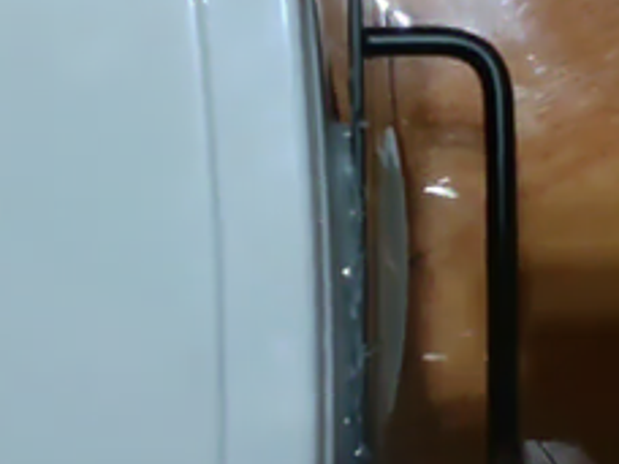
Looking at this photo, what's the depth of the spot at (x=264, y=120)?
191 mm
Compute the depth of the spot at (x=242, y=337) in camera coordinates.
195 mm
Say which is nearer to the lens: the spot at (x=33, y=175) or the spot at (x=433, y=20).
the spot at (x=33, y=175)
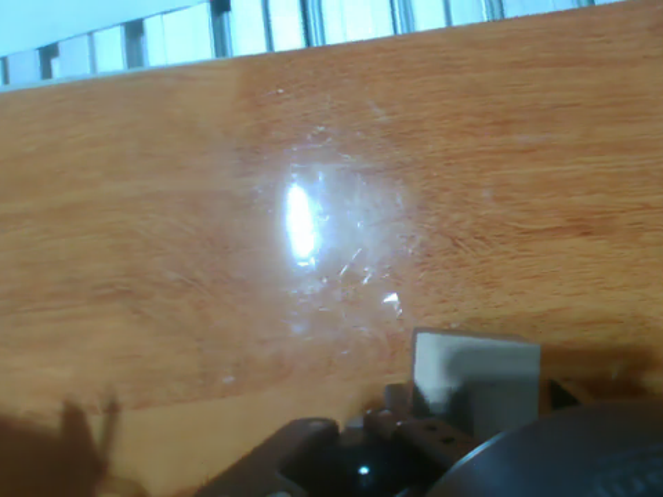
Looking at this photo, what's the depth of the spot at (x=555, y=257)?
289 mm
Compute the depth of the spot at (x=283, y=369) in camera coordinates.
298 mm
